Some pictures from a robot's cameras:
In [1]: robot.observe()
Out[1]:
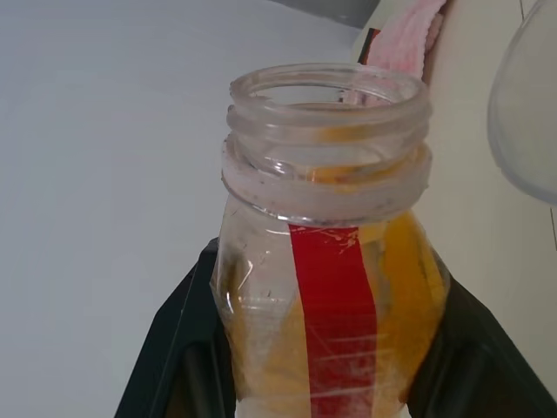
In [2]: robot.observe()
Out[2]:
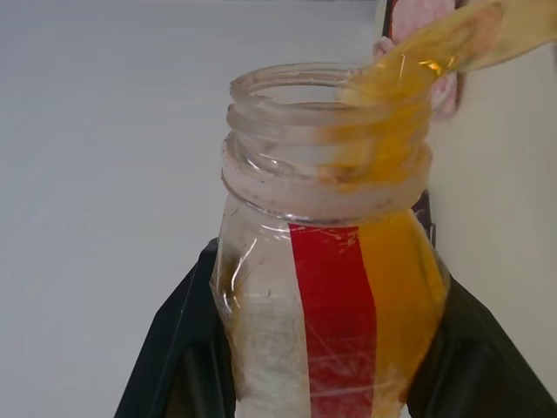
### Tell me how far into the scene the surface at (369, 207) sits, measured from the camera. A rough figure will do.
0.06 m

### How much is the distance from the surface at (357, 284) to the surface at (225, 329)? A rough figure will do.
0.03 m

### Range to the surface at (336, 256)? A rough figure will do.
0.06 m

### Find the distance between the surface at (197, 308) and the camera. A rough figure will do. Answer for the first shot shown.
0.06 m

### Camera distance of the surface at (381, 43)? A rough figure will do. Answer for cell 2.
0.49 m

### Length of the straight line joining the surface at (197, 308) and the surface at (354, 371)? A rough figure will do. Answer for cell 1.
0.03 m

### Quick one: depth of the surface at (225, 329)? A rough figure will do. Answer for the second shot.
0.07 m

